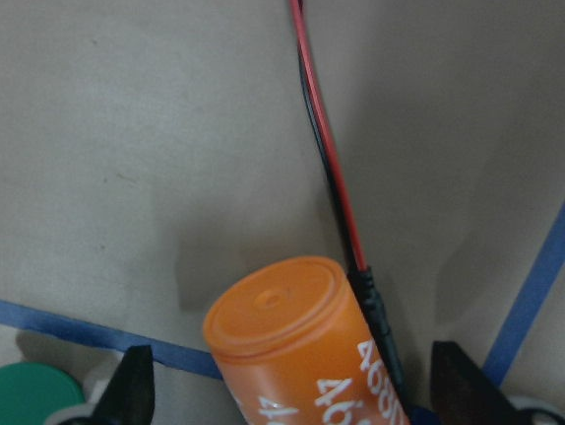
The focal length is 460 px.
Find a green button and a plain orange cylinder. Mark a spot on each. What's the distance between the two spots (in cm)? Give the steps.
Green button: pixel (19, 394), depth ≈ 15.2 cm
Plain orange cylinder: pixel (287, 336), depth ≈ 11.8 cm
Offset across the image ≈ 9.2 cm
Depth offset = 15.2 − 11.8 = 3.4 cm
Straight-line distance = √(offset across the image² + depth offset²) = √(9.2² + 3.4²) = 9.8 cm
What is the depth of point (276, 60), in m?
0.141
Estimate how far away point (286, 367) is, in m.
0.117
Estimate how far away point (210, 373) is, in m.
0.172
